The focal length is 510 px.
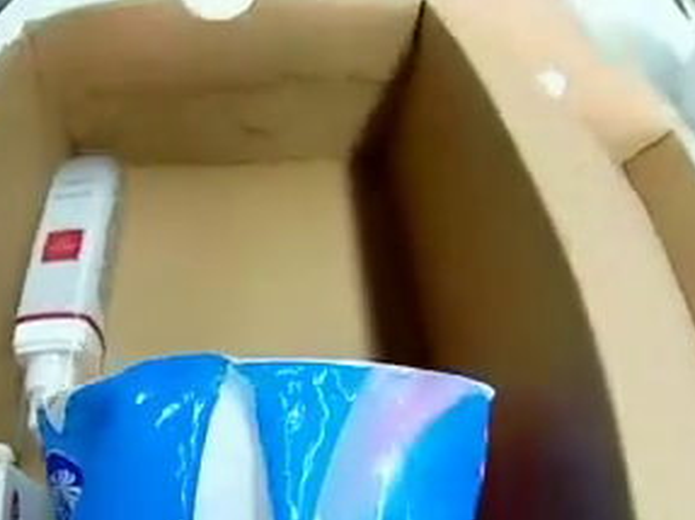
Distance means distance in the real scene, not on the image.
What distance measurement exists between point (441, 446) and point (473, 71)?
11.4 cm

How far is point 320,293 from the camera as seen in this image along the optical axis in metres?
0.19

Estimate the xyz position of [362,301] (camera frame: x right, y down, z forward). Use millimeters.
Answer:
(5, 15, 193)

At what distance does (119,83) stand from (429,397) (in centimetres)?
17.1

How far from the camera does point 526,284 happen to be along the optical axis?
0.12 m

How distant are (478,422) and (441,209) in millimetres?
94

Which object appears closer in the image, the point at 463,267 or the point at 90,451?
the point at 90,451

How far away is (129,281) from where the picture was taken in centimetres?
18.4

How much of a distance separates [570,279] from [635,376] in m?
0.02

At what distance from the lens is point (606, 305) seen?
0.10m

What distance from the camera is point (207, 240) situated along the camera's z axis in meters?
0.20

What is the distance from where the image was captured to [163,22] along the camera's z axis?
170 millimetres

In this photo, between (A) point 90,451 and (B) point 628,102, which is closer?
(A) point 90,451

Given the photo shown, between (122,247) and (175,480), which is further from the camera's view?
(122,247)

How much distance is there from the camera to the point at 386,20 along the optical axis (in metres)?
0.19

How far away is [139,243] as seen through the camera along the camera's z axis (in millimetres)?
196

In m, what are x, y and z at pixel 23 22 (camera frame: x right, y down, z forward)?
(-0.116, -0.102, 0.155)

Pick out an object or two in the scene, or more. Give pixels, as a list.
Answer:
- red band (59, 320)
